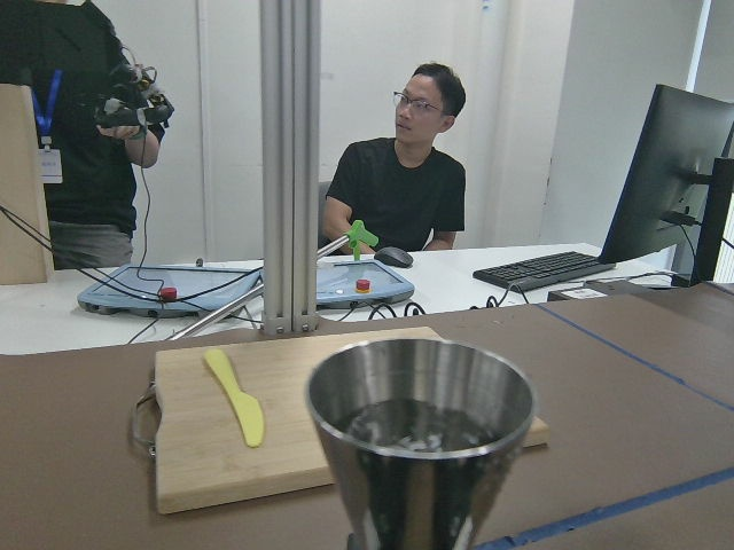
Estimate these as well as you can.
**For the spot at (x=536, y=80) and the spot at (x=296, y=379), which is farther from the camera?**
spot at (x=536, y=80)

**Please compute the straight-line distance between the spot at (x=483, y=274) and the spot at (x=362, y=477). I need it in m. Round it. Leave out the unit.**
1.2

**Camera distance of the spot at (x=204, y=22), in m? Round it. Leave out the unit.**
2.2

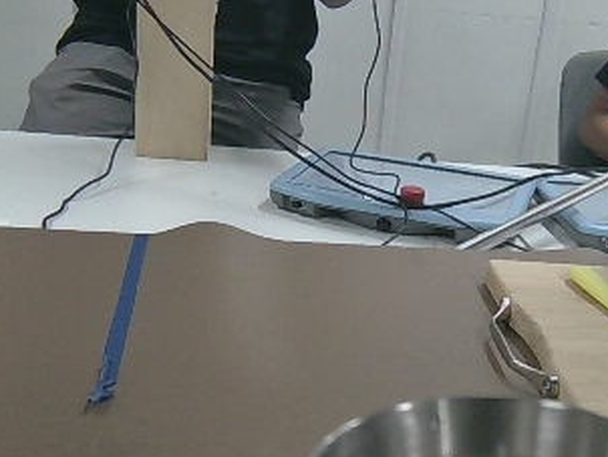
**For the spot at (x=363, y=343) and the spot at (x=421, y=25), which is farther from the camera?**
spot at (x=421, y=25)

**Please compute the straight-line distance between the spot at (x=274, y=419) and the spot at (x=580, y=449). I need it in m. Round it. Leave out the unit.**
0.3

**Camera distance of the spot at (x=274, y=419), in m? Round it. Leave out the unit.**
0.5

